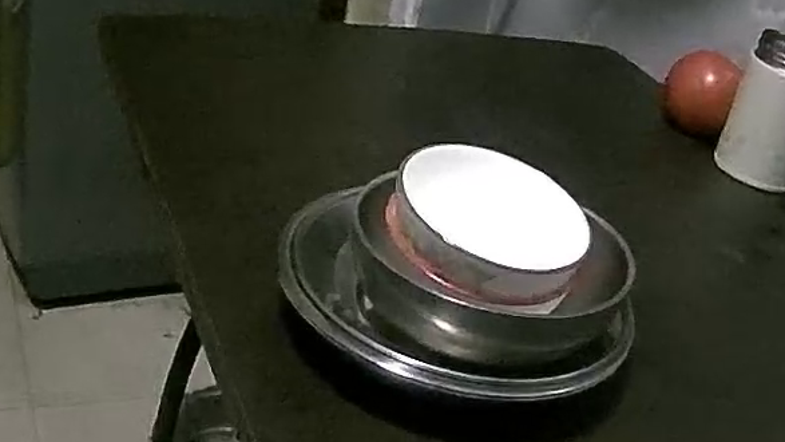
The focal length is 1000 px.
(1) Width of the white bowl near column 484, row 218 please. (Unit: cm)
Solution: around 8.4 centimeters
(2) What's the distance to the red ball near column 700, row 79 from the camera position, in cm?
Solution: around 72.7 centimeters
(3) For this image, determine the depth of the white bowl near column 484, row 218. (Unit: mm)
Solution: around 419 millimeters
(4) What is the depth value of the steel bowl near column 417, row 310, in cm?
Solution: around 40.5 centimeters
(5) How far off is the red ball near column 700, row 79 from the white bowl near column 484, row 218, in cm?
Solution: around 40.7 centimeters
